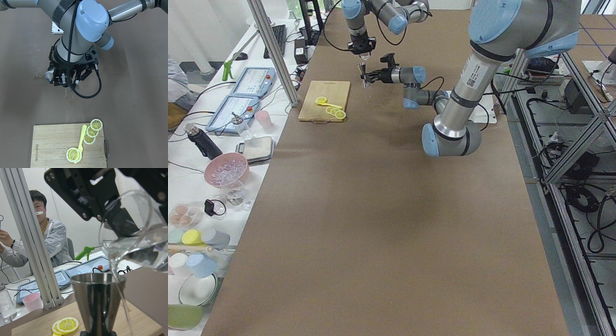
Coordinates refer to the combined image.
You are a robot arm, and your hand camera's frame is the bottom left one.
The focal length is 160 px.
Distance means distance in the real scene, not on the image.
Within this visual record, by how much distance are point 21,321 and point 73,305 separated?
0.176 metres

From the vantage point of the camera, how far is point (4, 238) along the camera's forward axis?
1.064 m

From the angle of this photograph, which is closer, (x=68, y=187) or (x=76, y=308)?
(x=68, y=187)

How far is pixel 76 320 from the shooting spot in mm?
433

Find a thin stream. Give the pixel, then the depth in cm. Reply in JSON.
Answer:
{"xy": [120, 295], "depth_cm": 12.9}

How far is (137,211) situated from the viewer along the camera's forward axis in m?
0.123

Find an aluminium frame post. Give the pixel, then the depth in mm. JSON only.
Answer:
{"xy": [32, 238], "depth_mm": 488}

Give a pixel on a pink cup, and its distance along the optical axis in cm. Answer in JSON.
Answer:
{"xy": [33, 301], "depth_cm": 68.6}

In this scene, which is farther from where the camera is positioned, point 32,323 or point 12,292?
point 12,292

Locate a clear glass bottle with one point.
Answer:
(4, 302)

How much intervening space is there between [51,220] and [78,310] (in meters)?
1.054

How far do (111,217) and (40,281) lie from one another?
433mm

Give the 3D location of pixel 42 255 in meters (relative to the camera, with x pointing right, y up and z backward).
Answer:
(-0.130, -0.011, -0.509)

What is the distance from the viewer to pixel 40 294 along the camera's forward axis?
0.721m

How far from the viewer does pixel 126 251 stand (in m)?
0.131

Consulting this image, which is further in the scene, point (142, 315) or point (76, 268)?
point (76, 268)

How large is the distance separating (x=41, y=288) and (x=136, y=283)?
330 mm

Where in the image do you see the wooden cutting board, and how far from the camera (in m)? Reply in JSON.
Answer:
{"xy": [144, 322], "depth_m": 0.381}

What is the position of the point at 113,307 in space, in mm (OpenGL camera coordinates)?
(23, -42, -124)

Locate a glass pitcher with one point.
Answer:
(149, 250)

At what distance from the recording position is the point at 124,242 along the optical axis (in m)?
0.135

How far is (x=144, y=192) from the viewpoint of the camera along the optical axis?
4.36 inches

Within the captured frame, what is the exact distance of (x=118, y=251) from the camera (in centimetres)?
13.6
